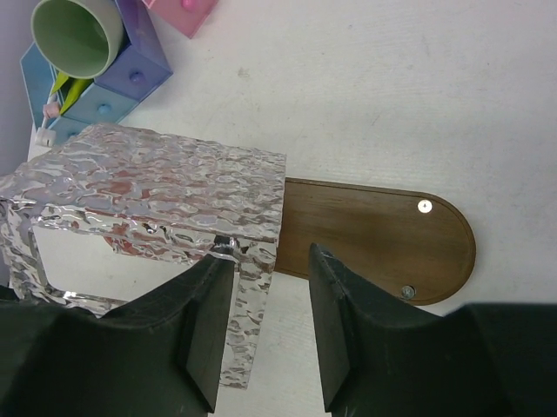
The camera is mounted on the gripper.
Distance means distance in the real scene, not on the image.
From the point at (206, 56) to the point at (122, 39) it is 0.107 m.
By my estimate, the point at (252, 115) is 0.424 m from the camera.
The actual distance between the point at (301, 79) and the point at (294, 274) is close to 0.223 m.
The point at (206, 56) lies at roughly 0.467 m from the camera.
Between the point at (122, 39) and the point at (113, 224), the one more in the foreground is the point at (113, 224).
Seen from the camera, the point at (301, 79) lies at a depth of 0.397 m.
Relative to the camera, the point at (23, 38) sits at a depth of 0.680 m.
The estimated depth of the point at (294, 274) from the camera is 0.357 m.
